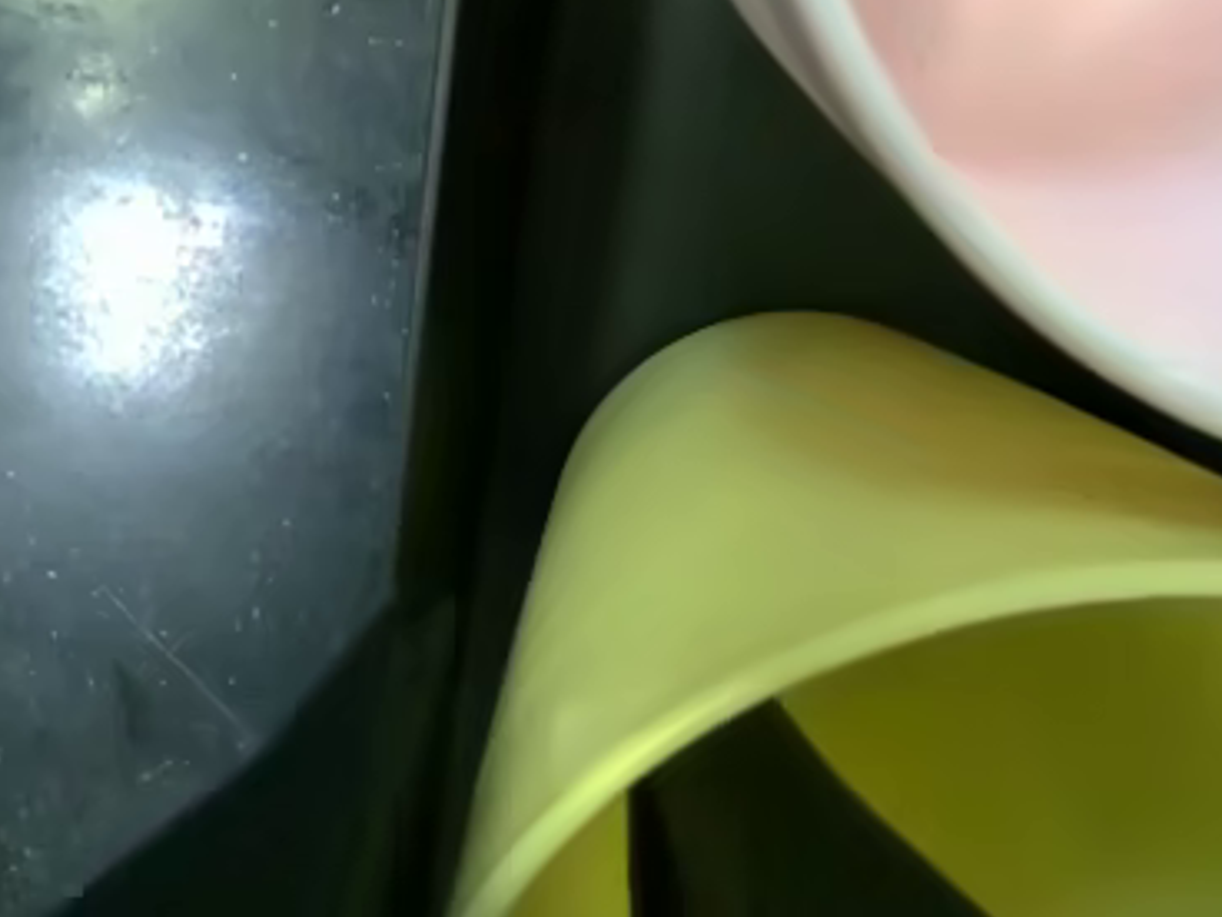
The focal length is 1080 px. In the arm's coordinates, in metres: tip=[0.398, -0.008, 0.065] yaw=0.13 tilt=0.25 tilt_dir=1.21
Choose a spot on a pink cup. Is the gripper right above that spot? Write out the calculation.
Pink cup: at (1173, 28)
Spot straight below the gripper: (468, 526)
Gap right in the picture ≈ 0.076 m
Gap up in the picture ≈ 0.062 m
Picture right, in the arm's axes = (cos(yaw), sin(yaw)) = (cos(0.13), sin(0.13)) = (0.992, 0.130)
Picture up, in the arm's axes = (-sin(yaw), cos(yaw)) = (-0.130, 0.992)
Move = gap right × picture right + gap up × picture up = 0.076 × (0.992, 0.130) + 0.062 × (-0.130, 0.992) = (0.067, 0.071) m
Target = tip + move = (0.398, -0.008) + (0.067, 0.071) = (0.465, 0.063) m
Length of the move = √(0.067² + 0.071²) = 0.098 m
Lined up (within 0.02 m)? 0.098 ≥ 0.02, so no
